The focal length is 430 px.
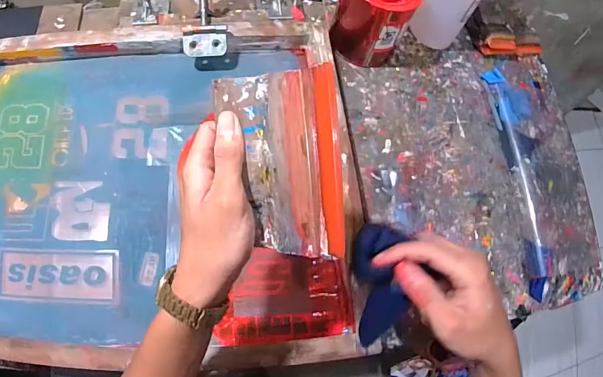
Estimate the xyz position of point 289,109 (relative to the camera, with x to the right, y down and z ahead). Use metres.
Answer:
(-0.008, -0.051, 0.275)

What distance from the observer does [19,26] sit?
0.565 m

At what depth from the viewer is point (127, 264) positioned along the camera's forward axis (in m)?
0.488

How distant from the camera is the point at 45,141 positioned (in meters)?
0.512

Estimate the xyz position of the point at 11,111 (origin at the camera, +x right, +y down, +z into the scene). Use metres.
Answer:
(-0.416, -0.100, 0.515)

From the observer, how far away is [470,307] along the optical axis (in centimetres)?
30.8

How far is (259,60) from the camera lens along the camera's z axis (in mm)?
612

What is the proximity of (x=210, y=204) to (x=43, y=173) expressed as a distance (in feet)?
1.163

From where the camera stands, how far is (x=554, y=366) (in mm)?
1192

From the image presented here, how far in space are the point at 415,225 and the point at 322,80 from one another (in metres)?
0.346

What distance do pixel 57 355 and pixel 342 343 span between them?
1.025 ft

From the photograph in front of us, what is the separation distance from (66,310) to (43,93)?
314 millimetres

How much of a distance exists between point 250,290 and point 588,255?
545mm

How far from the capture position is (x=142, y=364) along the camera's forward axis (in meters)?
0.302

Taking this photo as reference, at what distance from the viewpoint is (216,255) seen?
28.7 cm

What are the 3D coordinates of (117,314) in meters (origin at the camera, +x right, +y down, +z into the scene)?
(-0.213, 0.156, 0.466)

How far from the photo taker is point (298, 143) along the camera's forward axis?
27.8 cm

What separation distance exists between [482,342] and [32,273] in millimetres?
500
